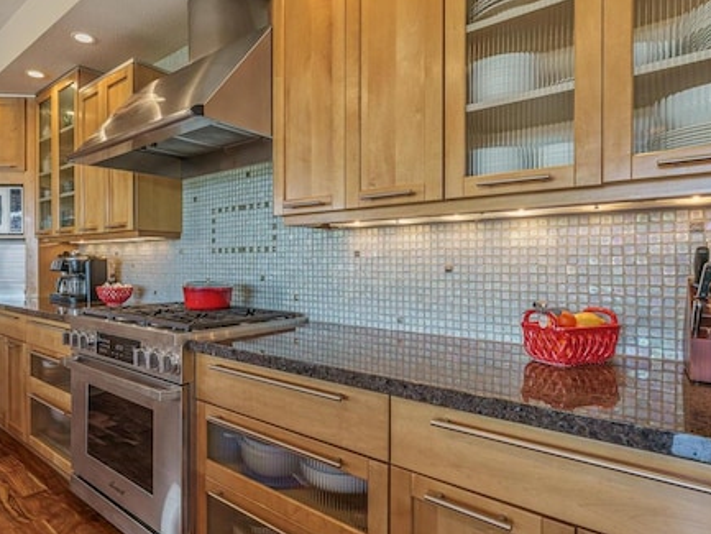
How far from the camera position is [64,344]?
7.30ft

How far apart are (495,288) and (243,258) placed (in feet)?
4.24

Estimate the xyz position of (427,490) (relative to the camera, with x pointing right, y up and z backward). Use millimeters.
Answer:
(160, -513, -1098)

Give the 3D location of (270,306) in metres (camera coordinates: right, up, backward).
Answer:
(-0.43, -0.20, -2.34)

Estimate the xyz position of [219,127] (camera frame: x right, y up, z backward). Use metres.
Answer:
(-0.58, 0.58, -1.97)

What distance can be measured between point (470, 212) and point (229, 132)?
3.77ft

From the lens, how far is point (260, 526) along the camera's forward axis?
4.81 feet

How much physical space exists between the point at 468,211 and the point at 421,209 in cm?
15

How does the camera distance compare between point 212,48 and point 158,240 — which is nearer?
point 212,48

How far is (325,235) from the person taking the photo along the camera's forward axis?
2146 mm

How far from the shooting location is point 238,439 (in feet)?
4.95

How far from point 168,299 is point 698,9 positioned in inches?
104

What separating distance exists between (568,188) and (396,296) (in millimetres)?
797

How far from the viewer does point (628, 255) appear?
1.52 meters

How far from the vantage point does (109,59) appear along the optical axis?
9.54 feet

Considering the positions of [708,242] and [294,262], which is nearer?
[708,242]

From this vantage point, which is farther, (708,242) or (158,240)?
(158,240)

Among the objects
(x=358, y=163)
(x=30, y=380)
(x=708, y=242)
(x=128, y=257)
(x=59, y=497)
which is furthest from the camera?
(x=128, y=257)

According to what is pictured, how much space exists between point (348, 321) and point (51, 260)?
2732mm

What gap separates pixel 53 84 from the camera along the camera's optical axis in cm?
319

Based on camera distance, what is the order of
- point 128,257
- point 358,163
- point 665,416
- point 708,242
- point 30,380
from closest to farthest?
point 665,416
point 708,242
point 358,163
point 30,380
point 128,257

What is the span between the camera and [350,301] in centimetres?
206

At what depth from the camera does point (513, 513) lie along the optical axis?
983mm
